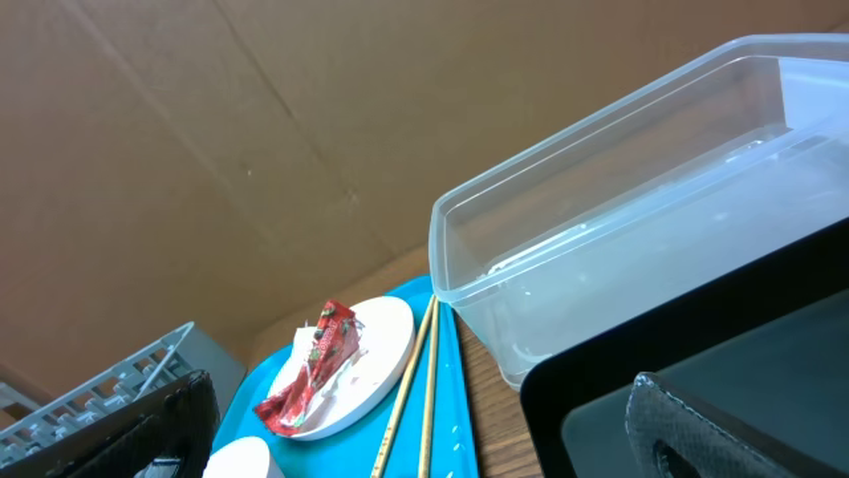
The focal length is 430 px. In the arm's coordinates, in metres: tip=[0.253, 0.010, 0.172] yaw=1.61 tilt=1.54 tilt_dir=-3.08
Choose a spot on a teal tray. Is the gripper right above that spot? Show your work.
Teal tray: pixel (340, 456)
Going straight down, the gripper lands: below the image
Offset right in the image ≈ -0.192 m
Offset up in the image ≈ 0.174 m
Image right, in the arm's axes = (cos(yaw), sin(yaw)) = (cos(1.61), sin(1.61)) = (-0.039, 0.999)
Image up, in the arm's axes = (-sin(yaw), cos(yaw)) = (-0.999, -0.039)
Move = offset right * image right + offset up * image up = -0.192 * (-0.039, 0.999) + 0.174 * (-0.999, -0.039) = (-0.166, -0.199) m
Target = tip + move = (0.253, 0.010) + (-0.166, -0.199) = (0.087, -0.189) m
Distance to move = sqrt((-0.166)^2 + (-0.199)^2) = 0.259 m
Lined up (within 0.02 m)? 0.259 >= 0.02, so no
